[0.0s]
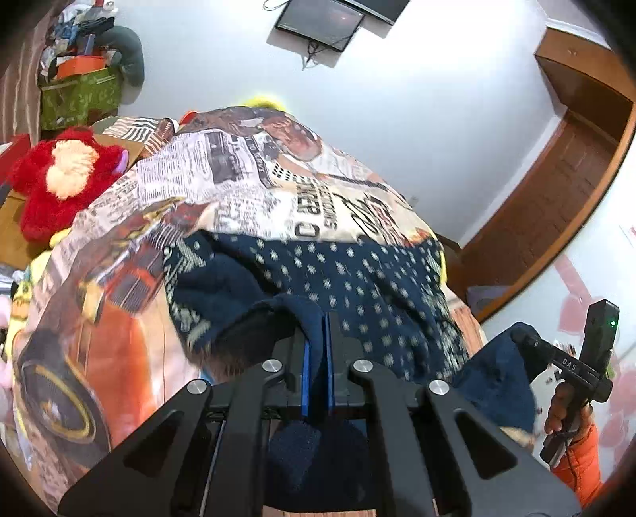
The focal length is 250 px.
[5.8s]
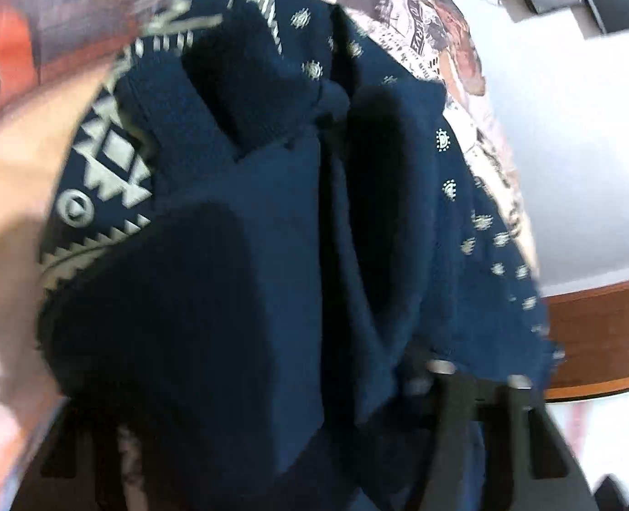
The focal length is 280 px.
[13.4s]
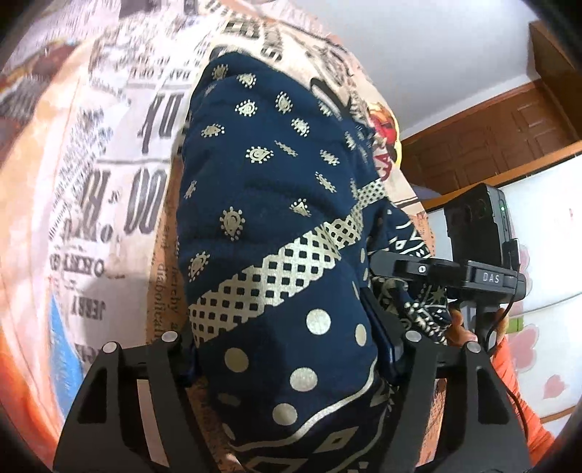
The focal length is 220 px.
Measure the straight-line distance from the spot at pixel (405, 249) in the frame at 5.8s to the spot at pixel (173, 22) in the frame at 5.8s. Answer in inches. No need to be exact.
6 in.
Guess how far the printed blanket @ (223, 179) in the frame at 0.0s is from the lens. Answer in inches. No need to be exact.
18 in.
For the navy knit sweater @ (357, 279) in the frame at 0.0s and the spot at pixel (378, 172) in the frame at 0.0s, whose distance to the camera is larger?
The spot at pixel (378, 172) in the frame at 0.0s.
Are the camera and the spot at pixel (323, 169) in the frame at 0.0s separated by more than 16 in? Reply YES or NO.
YES.
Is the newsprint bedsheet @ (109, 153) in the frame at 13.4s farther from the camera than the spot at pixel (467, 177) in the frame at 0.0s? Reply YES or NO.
NO.
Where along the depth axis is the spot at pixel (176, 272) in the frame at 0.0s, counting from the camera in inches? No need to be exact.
11 in.
